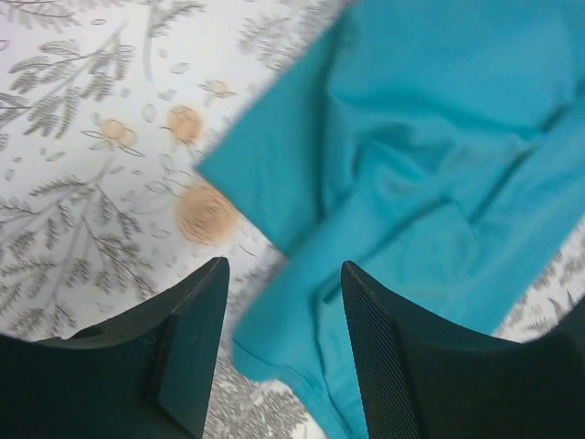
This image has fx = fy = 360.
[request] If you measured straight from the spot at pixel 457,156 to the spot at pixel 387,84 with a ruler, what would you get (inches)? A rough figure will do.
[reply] 3 inches.
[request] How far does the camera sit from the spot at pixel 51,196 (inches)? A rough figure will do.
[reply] 8 inches.
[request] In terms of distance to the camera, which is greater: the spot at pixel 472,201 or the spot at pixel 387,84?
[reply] The spot at pixel 472,201.
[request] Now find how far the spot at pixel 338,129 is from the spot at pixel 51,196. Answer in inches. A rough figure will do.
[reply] 7 inches.
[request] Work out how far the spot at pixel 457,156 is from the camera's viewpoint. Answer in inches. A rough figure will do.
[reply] 10 inches.
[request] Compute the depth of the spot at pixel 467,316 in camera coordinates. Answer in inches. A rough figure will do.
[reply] 12 inches.
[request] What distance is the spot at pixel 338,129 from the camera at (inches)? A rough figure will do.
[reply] 8 inches.
